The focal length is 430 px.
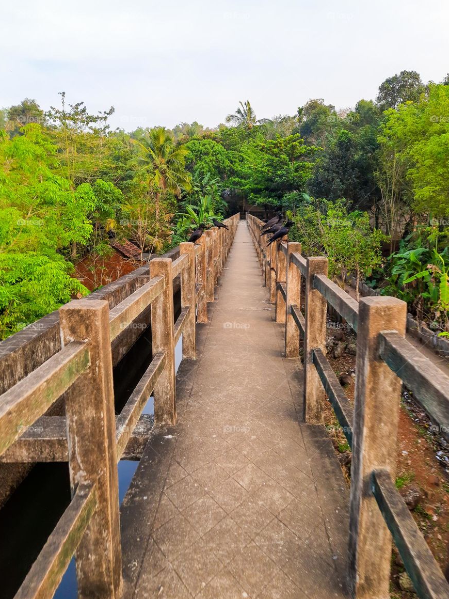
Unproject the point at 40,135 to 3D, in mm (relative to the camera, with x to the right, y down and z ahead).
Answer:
(-5683, -5080, 13127)

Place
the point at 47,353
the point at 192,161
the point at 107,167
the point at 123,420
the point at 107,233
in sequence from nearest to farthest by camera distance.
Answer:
1. the point at 123,420
2. the point at 47,353
3. the point at 107,233
4. the point at 107,167
5. the point at 192,161

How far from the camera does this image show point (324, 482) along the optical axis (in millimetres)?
2420

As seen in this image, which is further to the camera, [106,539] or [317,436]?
[317,436]

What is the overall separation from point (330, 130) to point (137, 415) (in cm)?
3985

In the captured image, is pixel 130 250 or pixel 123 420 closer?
pixel 123 420

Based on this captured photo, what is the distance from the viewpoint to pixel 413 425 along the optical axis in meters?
5.47

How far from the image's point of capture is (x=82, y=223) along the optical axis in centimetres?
979

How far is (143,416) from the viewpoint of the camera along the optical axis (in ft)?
10.3

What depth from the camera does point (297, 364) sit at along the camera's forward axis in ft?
14.4

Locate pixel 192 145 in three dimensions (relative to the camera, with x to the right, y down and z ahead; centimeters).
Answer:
(-277, -1340, 3701)

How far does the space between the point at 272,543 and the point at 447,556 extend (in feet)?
7.21

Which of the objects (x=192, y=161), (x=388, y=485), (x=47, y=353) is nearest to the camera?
(x=388, y=485)

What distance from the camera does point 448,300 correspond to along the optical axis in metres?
7.48

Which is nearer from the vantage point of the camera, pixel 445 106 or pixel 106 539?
pixel 106 539

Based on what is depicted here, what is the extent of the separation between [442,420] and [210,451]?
6.25 feet

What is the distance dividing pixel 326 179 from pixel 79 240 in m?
13.7

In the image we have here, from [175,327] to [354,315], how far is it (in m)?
1.90

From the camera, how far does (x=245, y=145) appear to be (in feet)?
131

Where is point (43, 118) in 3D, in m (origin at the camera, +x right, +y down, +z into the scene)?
(-10.73, -10.74, 25.20)

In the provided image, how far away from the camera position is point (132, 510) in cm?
220

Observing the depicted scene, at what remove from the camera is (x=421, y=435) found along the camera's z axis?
5.25 meters

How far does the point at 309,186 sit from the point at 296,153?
705 cm
